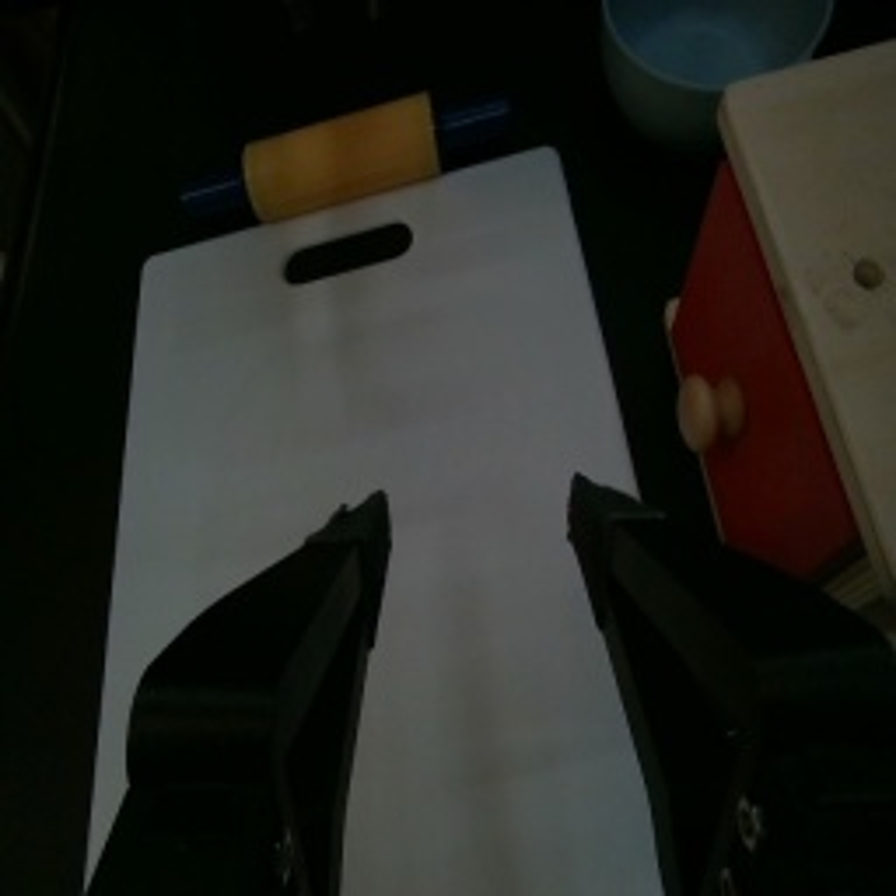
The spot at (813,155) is 0.101 metres above the tabletop.
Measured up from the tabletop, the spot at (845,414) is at 0.100 metres.
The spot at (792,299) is 0.098 metres above the tabletop.
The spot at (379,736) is 0.000 metres above the tabletop.
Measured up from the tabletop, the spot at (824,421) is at 0.094 metres.
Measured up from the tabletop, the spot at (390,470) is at 0.000 metres.
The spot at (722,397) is 0.056 metres above the tabletop.
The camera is 0.248 metres above the tabletop.
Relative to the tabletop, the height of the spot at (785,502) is 0.061 metres.
